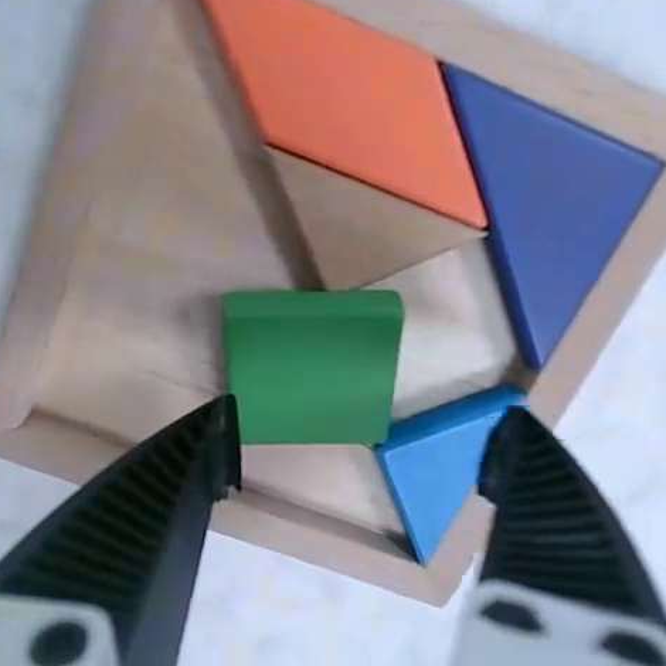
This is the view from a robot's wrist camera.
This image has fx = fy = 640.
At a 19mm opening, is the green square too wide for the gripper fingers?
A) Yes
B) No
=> A) Yes
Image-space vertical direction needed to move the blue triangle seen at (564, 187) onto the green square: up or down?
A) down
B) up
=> A) down
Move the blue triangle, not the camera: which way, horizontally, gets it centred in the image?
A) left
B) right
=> A) left
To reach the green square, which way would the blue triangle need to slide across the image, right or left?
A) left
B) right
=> A) left
